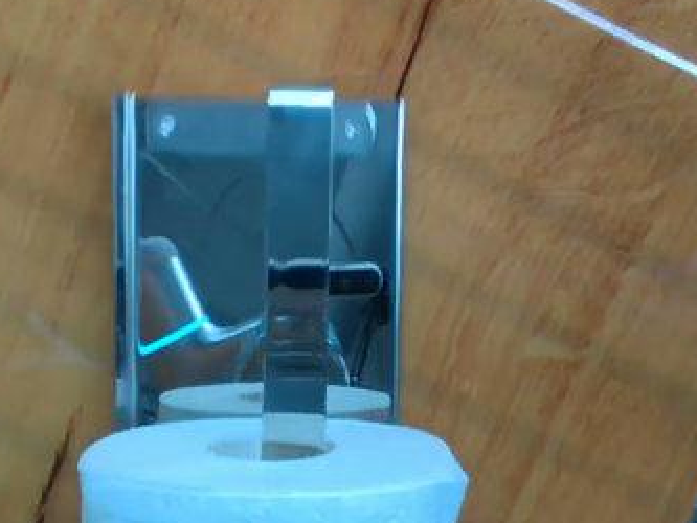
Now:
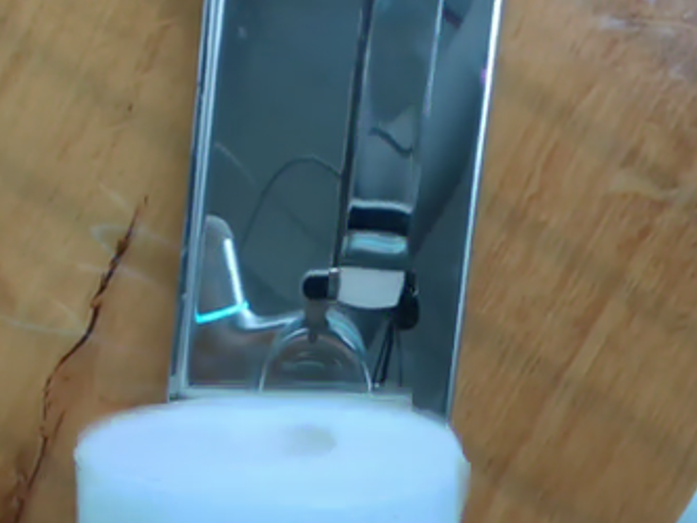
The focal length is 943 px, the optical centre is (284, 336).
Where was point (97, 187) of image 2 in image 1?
[30, 404]
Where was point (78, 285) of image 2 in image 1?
[19, 503]
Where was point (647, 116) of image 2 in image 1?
[555, 282]
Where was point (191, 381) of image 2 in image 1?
out of view
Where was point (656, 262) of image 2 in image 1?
[577, 419]
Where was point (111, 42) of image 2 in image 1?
[32, 265]
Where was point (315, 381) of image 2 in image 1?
out of view
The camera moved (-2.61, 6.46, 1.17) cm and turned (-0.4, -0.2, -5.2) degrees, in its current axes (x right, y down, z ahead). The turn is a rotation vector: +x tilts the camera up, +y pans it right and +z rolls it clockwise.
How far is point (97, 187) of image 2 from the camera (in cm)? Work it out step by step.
In image 1: (30, 404)
Lens distortion: small
With the camera's turn undone = (30, 404) rotated by (0.4, 0.2, 5.2) degrees = (29, 374)
Parallax in y = 374 - 187 = 187 px
Pixels from centre = 374 - 336 = 38 px
Depth = (focal length * move down - pixels from centre * move ahead) / parallax = (943 * 6.46 - 38 * 1.17) / 187 = (6091.78 - 44.46) / 187 = 6047.32 / 187 = 32.3 cm
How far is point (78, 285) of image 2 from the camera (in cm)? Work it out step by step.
In image 1: (19, 503)
Lens distortion: small
With the camera's turn undone = (19, 503) rotated by (0.4, 0.2, 5.2) degrees = (9, 472)
Parallax in y = 472 - 285 = 187 px
Pixels from centre = 472 - 336 = 136 px
Depth = (focal length * move down - pixels from centre * move ahead) / parallax = (943 * 6.46 - 136 * 1.17) / 187 = (6091.78 - 159.12) / 187 = 5932.66 / 187 = 31.7 cm
